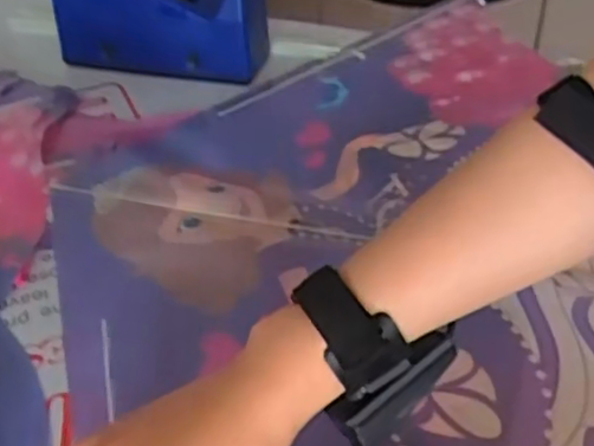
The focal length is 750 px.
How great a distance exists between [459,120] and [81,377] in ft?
1.301

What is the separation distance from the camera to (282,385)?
340mm

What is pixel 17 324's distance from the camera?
0.493 metres

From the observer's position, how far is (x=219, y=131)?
2.175 ft

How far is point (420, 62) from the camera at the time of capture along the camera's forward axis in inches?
30.29

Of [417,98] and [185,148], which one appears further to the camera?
[417,98]

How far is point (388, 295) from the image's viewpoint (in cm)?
33.8

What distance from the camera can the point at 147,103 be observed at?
0.760 metres

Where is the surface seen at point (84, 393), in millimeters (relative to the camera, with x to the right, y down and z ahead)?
(-131, 105, 453)

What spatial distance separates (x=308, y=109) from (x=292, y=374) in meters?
0.398

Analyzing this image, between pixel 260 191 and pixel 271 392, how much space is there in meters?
0.277

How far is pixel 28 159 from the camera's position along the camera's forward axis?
62.9cm

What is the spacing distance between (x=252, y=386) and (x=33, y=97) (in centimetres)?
46.9

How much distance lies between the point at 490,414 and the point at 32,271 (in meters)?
0.327

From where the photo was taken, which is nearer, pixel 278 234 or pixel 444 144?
pixel 278 234

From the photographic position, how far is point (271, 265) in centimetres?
52.6

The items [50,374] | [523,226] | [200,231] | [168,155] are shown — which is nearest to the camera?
[523,226]

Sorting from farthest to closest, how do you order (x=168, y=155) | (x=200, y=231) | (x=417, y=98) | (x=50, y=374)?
(x=417, y=98) → (x=168, y=155) → (x=200, y=231) → (x=50, y=374)

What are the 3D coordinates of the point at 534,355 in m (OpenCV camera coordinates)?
(0.144, 0.081, 0.470)

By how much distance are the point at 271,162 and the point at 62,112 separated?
0.735 ft

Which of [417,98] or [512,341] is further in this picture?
[417,98]

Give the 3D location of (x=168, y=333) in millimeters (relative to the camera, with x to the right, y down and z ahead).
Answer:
(-85, 72, 488)

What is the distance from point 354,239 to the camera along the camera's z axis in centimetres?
54.6
